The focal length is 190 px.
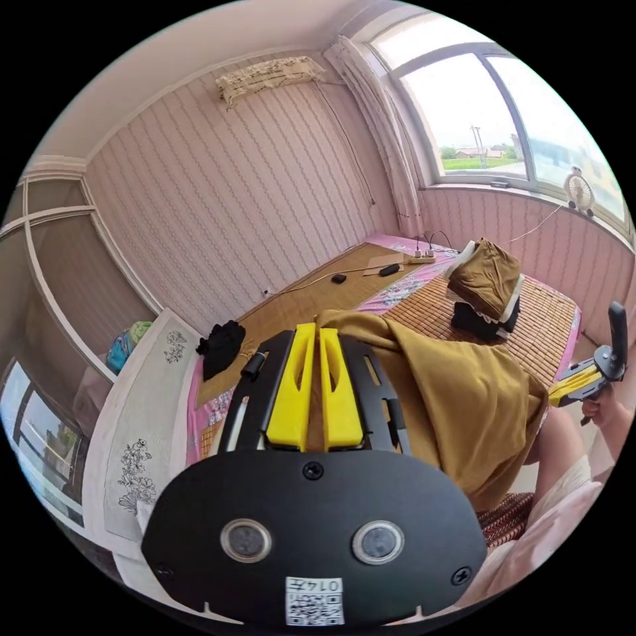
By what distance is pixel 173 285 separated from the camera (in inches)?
56.36

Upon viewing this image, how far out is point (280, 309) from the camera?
1.531m

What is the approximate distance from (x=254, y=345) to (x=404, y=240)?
1594 millimetres

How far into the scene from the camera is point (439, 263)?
3.611 feet

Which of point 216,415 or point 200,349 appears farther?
point 200,349

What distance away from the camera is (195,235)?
1.331 m

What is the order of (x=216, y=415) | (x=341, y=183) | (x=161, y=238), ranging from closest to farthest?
(x=216, y=415), (x=161, y=238), (x=341, y=183)

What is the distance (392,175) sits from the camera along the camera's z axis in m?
1.482

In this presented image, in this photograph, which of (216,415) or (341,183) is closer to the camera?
(216,415)

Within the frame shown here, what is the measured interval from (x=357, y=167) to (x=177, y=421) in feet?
8.650

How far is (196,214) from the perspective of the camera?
1244 mm

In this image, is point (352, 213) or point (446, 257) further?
point (352, 213)

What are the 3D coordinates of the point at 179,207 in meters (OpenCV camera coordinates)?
(-1.223, -1.003, 1.144)

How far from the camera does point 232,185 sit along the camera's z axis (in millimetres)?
1247

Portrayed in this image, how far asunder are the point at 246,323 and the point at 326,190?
1493 millimetres

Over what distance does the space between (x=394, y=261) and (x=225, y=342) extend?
4.897 ft

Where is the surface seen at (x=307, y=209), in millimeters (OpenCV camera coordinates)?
(-126, -1105, 1601)

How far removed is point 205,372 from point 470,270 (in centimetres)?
169.9

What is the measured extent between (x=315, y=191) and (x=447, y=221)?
53.46 inches

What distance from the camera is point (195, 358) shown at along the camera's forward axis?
56.56 inches

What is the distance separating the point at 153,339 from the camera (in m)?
1.079

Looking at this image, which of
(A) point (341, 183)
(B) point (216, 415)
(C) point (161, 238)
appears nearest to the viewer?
(B) point (216, 415)

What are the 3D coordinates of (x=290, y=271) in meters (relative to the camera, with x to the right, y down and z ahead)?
(-0.311, -0.533, 1.861)
